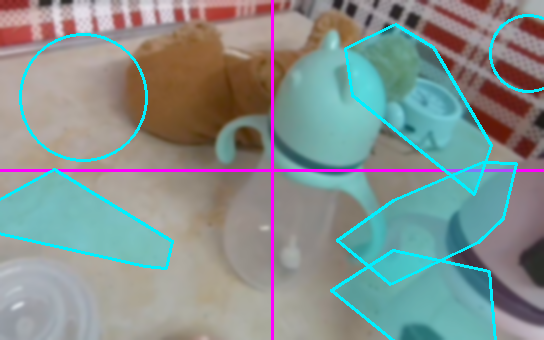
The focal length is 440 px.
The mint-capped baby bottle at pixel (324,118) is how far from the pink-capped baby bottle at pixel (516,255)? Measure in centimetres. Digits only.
10.9
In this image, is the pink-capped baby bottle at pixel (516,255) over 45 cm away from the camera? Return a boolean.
False
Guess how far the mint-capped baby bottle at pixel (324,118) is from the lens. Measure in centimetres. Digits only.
27.4
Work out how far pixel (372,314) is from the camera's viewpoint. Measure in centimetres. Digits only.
38.9
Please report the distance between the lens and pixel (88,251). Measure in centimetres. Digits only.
33.6
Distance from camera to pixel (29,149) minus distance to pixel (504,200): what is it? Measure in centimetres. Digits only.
12.5
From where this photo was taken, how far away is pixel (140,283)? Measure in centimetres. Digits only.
33.4
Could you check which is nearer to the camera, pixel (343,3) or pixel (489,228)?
pixel (489,228)
